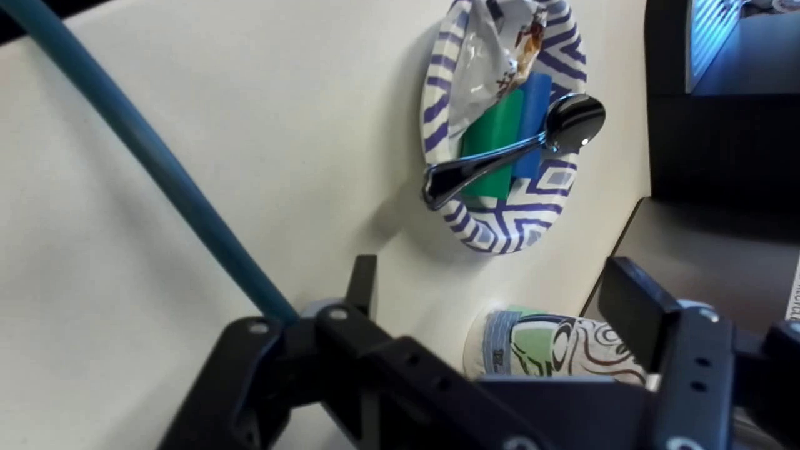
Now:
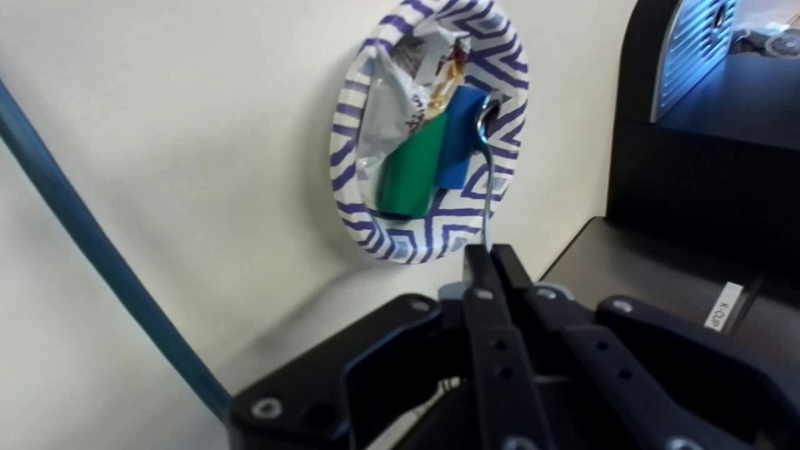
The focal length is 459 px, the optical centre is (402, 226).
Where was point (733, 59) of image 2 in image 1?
[744, 22]
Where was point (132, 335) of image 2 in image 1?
hidden
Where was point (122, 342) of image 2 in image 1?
hidden
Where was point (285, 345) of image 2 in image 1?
hidden
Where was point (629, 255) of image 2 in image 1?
[686, 230]
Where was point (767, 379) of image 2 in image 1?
on the gripper
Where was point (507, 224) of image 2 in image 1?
[566, 214]
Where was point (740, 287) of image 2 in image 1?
out of view
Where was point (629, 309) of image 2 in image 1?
on the gripper
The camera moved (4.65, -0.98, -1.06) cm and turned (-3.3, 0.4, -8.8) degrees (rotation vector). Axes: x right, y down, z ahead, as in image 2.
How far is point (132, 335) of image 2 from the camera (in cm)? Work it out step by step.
Same point in image 1: hidden, so can't triangulate
Estimated depth ≈ 20.2 cm
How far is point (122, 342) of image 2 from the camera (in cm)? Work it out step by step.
Same point in image 1: hidden, so can't triangulate
Estimated depth ≈ 20.0 cm
